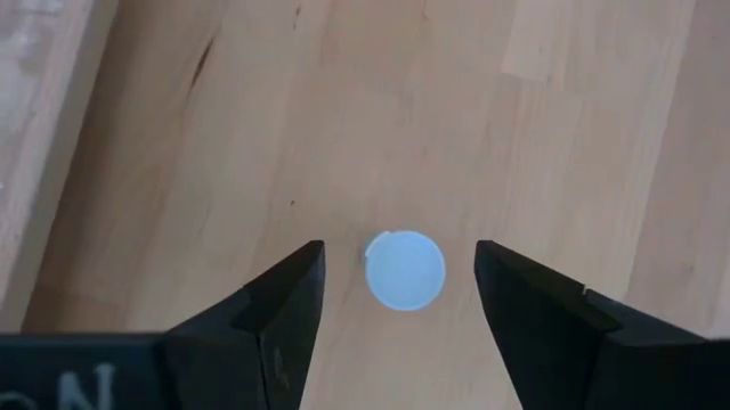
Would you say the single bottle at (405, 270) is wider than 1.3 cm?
yes
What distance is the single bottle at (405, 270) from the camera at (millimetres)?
118 mm
